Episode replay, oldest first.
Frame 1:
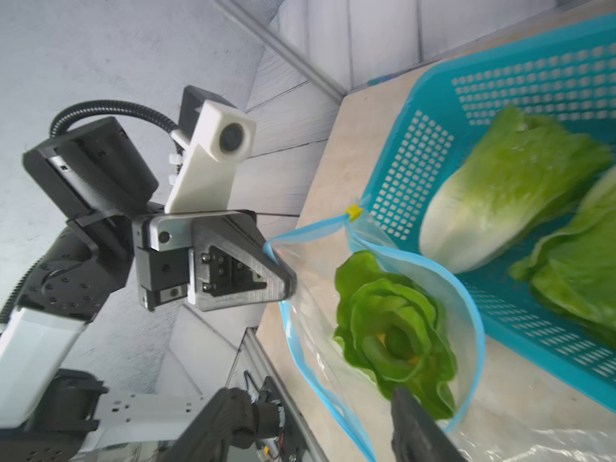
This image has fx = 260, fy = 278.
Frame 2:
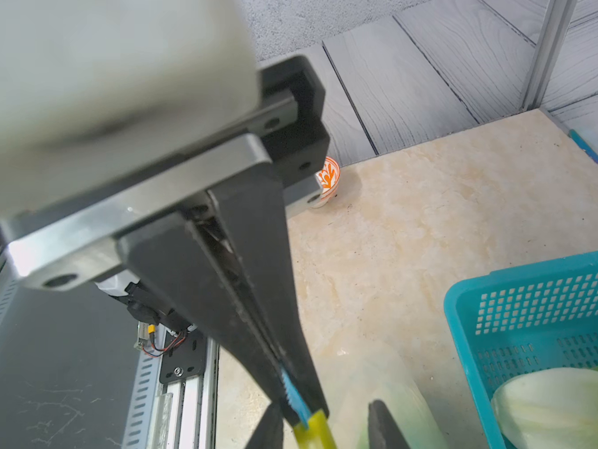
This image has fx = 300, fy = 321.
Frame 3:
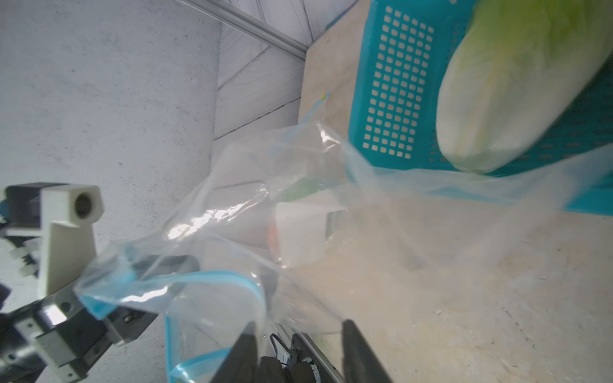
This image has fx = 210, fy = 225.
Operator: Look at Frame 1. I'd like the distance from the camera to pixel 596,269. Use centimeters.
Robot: 16.3 centimetres
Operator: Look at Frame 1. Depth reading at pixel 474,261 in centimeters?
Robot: 26.9 centimetres
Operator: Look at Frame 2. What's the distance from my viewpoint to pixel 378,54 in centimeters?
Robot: 53.4 centimetres
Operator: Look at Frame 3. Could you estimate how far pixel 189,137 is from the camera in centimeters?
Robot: 54.3 centimetres
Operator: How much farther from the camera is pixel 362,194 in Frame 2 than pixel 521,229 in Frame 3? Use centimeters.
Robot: 37.0 centimetres
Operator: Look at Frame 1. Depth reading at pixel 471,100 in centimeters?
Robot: 33.7 centimetres
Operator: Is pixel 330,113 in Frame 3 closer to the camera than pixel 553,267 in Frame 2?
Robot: no
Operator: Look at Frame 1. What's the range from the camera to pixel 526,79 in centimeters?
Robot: 27.5 centimetres
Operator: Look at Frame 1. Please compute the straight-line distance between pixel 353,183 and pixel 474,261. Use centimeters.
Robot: 35.0 centimetres
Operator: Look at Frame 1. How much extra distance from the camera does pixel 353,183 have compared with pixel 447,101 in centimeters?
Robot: 23.0 centimetres
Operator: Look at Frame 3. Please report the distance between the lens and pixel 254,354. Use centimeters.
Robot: 7.6 centimetres
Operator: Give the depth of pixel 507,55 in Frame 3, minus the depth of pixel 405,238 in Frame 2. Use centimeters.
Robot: -34.0 centimetres
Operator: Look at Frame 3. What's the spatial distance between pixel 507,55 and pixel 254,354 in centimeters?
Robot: 23.5 centimetres
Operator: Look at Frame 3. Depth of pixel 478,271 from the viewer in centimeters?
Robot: 23.4 centimetres
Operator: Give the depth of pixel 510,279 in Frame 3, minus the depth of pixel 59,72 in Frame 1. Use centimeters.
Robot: -28.8 centimetres
